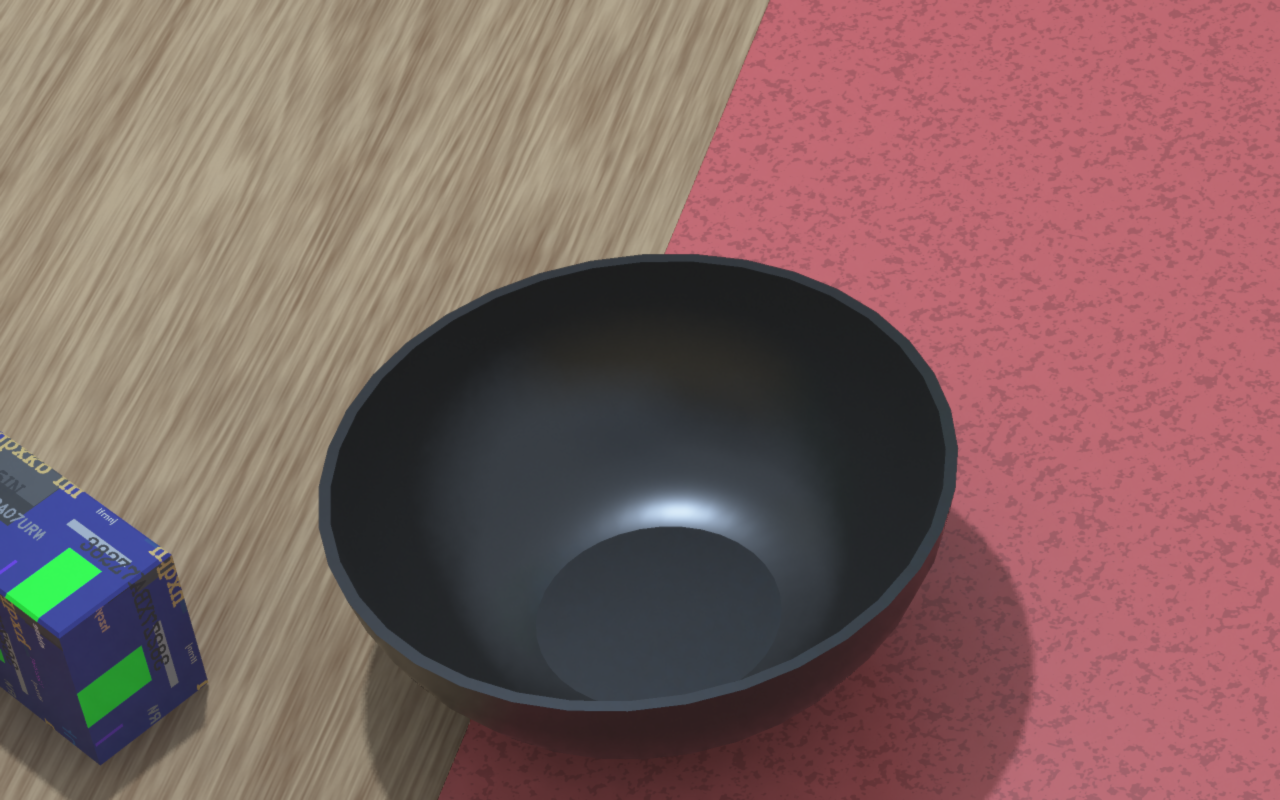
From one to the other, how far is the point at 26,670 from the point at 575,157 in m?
0.244

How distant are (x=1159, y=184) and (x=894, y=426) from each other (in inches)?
6.07

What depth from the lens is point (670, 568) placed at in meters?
0.914

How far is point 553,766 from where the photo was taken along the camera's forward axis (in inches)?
34.49

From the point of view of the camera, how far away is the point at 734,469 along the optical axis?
92.7cm

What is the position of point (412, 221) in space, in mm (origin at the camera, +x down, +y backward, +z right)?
(-51, -1029, -65)

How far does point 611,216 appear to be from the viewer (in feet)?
3.351

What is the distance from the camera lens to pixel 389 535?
2.937 feet

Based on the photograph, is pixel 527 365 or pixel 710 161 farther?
pixel 710 161

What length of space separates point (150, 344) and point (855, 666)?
26.1 cm

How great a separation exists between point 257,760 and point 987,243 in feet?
0.843

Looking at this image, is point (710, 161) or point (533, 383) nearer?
point (533, 383)

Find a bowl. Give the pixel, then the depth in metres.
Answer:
(640,501), 0.930 metres

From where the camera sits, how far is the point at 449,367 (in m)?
0.915

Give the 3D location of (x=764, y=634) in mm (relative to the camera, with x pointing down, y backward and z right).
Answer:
(58, -894, 31)

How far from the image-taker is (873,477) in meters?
0.901

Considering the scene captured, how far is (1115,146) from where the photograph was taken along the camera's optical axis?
1020mm

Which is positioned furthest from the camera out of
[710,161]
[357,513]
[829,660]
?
[710,161]
